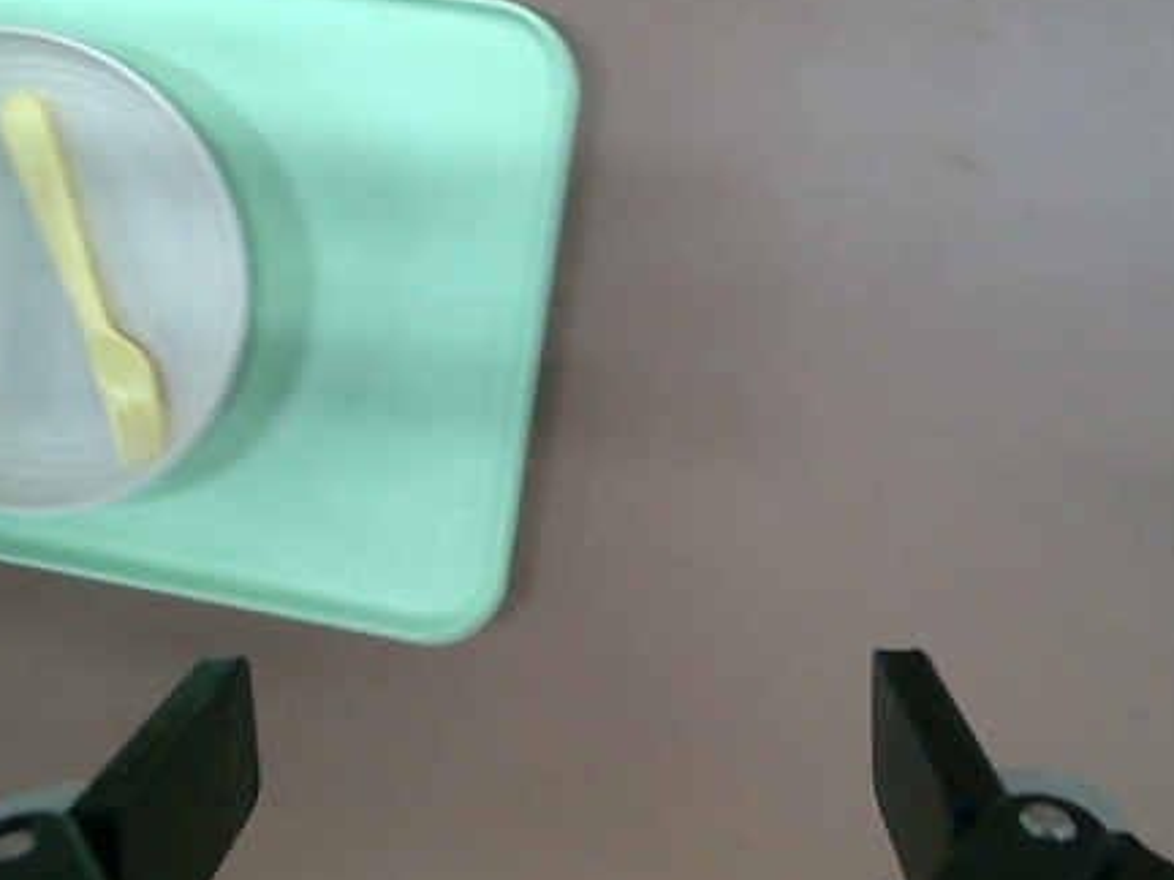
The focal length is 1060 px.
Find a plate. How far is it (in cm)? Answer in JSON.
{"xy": [33, 449], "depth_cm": 45.2}
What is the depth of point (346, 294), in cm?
43.4
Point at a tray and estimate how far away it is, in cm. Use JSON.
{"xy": [384, 123], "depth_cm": 42.3}
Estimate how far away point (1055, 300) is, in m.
0.413
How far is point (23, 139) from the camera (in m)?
0.427
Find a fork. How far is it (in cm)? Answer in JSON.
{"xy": [123, 368], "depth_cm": 43.5}
